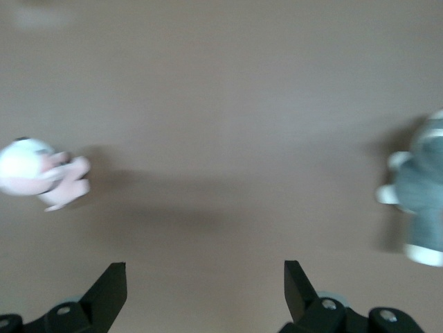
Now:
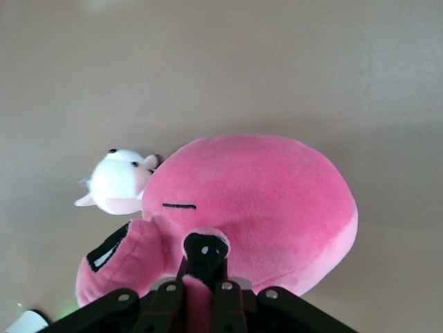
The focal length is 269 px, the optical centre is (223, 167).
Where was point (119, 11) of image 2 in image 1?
[47, 31]
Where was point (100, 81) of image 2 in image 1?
[20, 85]
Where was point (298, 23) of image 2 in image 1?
[184, 64]
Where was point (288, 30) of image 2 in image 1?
[177, 67]
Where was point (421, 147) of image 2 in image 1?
[259, 155]
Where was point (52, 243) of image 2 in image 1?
out of view
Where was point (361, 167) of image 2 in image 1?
[223, 168]
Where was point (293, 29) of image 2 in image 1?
[180, 67]
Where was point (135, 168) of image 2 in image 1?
[43, 154]
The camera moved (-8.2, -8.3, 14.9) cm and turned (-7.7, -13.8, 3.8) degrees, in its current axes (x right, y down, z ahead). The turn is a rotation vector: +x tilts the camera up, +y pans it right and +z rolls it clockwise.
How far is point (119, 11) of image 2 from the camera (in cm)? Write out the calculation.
Match in image 1: (47, 31)
Lens distortion: small
Corrected for the turn = (47, 31) rotated by (7.7, 13.8, -3.8) degrees = (111, 12)
Disparity in x = 111 - 119 = -8 px, too small to triangulate
Estimated depth ~ 52.6 cm
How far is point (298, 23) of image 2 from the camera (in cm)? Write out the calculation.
Match in image 1: (184, 64)
Lens distortion: small
Corrected for the turn = (184, 64) rotated by (7.7, 13.8, -3.8) degrees = (240, 22)
Disparity in x = 240 - 298 = -58 px
Pixels from centre = 240 - 223 = 17 px
Depth = (focal length * move right - pixels from centre * move ahead) / disparity = (269 * (-8.2) - 17 * 14.9) / (-58) = (-2205.8 - 253.3) / (-58) = -2459.1 / (-58) = 42.4 cm
